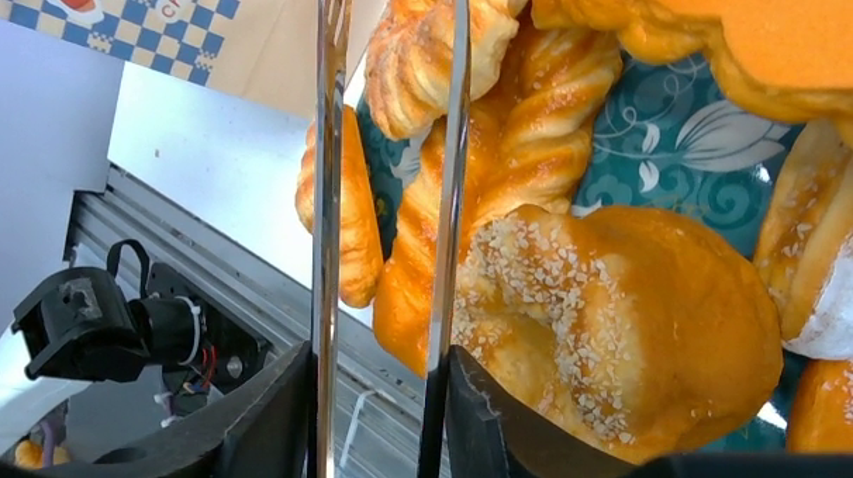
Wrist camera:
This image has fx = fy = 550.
(1) how much further forward from the gripper tips to the seeded bun at (613, 332)
I need it in meters.
Solution: 0.025
(2) To get my fingers lined up with the seeded bun at (613, 332), which way and how far do I move sideways? I need it in meters.
Solution: 0.075 to the right
